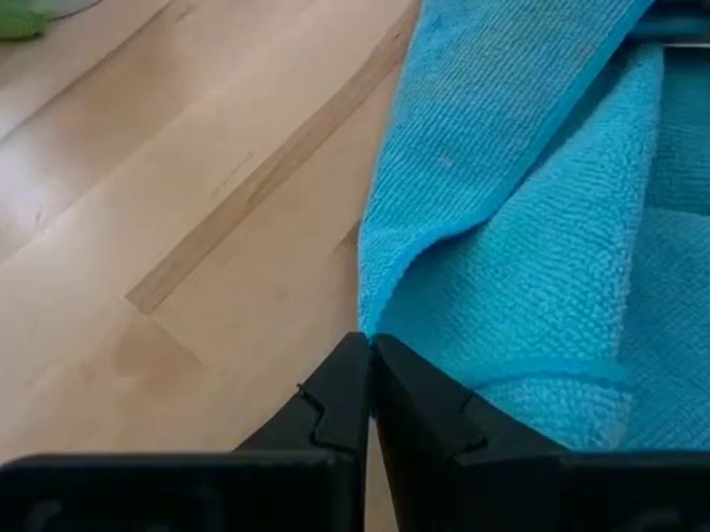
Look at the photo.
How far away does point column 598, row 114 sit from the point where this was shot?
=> 151 mm from the camera.
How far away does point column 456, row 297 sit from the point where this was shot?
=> 135 mm from the camera.
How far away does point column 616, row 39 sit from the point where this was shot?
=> 155 mm from the camera.
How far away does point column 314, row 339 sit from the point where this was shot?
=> 148 mm from the camera.
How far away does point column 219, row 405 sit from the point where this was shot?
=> 138 mm from the camera.
